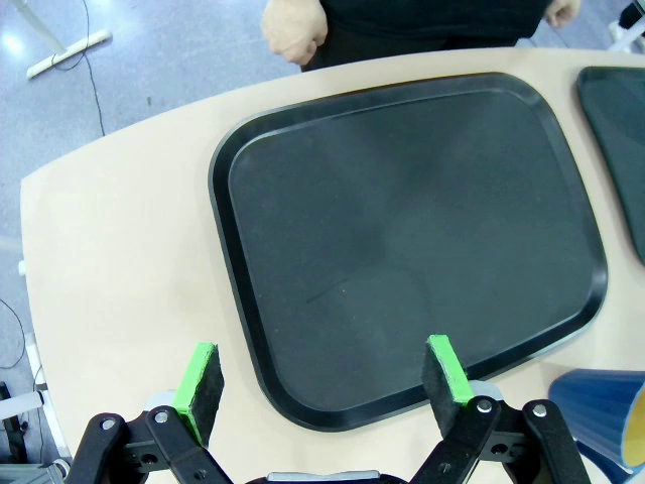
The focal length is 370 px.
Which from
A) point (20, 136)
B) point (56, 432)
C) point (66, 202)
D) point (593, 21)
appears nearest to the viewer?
point (66, 202)

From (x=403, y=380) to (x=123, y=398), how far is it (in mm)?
238

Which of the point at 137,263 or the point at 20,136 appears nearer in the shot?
the point at 137,263

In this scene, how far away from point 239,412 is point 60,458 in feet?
4.244

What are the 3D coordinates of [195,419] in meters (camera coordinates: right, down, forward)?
(-0.039, 0.052, 0.098)

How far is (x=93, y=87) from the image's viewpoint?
4.024ft

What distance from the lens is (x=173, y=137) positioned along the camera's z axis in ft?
0.986

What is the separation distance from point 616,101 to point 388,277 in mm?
395

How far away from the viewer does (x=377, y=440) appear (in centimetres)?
26.9

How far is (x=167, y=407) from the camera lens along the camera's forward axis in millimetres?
96

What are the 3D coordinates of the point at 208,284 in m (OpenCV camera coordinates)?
(-0.091, 0.030, 0.283)

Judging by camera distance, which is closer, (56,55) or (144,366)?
(144,366)

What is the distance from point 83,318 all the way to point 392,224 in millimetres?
283

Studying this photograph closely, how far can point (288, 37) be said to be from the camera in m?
0.409

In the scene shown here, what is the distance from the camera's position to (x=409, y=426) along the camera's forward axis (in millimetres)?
272

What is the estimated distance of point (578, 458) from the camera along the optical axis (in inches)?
2.60

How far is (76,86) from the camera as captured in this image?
1229 mm

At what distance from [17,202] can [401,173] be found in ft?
5.230

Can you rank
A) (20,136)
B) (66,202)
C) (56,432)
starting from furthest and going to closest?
1. (20,136)
2. (56,432)
3. (66,202)

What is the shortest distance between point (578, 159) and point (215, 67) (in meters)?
1.292

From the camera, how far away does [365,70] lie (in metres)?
0.321

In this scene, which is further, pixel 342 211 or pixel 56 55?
pixel 56 55

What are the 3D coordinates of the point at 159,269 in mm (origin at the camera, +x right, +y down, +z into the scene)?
(-134, 18, 283)
